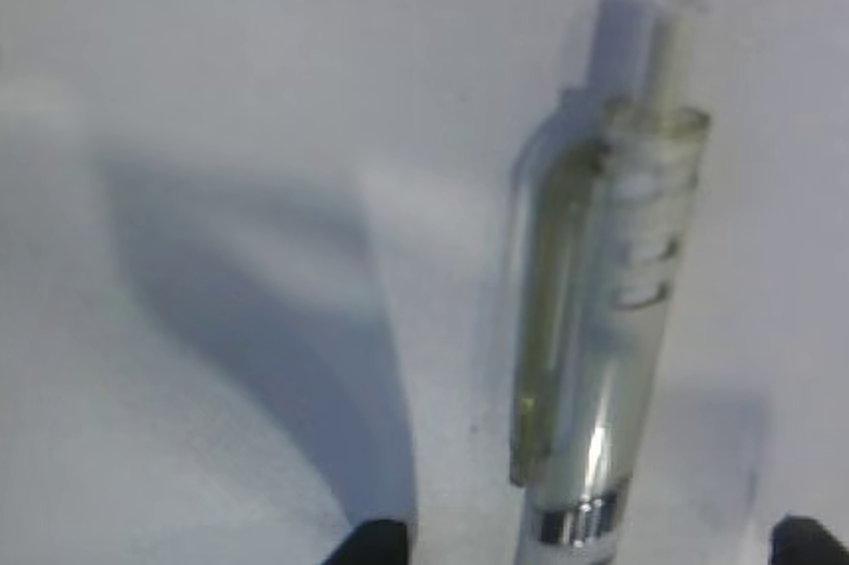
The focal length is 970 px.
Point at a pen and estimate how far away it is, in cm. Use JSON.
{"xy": [615, 199], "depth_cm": 9.4}
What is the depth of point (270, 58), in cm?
9.5
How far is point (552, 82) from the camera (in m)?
0.097
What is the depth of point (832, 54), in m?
0.098
